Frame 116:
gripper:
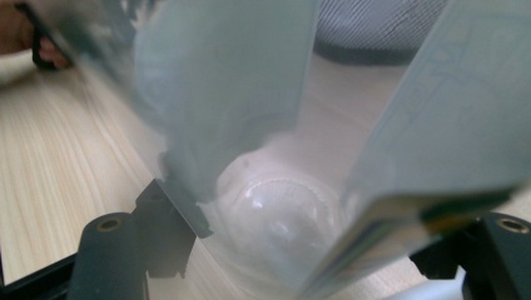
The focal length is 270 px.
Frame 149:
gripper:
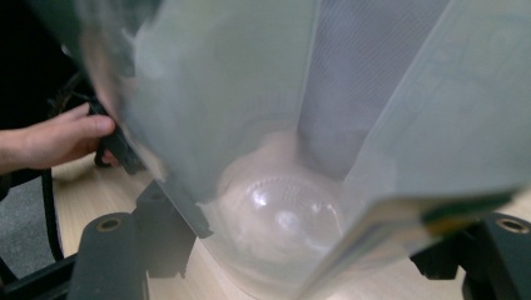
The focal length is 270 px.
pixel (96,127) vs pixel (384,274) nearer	Pixel (384,274).
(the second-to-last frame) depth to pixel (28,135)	23.5 cm.
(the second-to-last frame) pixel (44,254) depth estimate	16.5 cm.
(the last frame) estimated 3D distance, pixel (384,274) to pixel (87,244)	22.2 cm.
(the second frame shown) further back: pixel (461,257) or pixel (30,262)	Pixel (30,262).
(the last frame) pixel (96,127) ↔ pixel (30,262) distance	129.0 cm.
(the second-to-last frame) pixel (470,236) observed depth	7.1 cm.
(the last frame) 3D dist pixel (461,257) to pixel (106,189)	37.3 cm.
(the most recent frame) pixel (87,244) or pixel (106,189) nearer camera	Pixel (87,244).
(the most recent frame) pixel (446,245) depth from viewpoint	7.7 cm.
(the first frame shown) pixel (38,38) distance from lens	27.1 cm.
